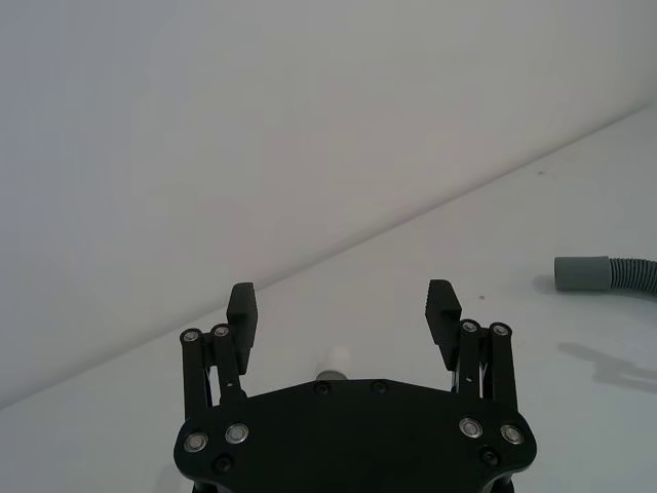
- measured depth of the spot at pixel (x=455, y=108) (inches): 20.6
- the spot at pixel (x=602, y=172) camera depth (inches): 23.2
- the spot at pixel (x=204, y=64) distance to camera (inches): 13.3
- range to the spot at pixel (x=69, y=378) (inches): 14.5
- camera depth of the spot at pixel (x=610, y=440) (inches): 10.0
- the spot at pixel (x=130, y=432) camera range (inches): 11.7
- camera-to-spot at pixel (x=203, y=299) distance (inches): 16.8
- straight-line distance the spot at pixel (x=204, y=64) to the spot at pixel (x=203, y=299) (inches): 9.0
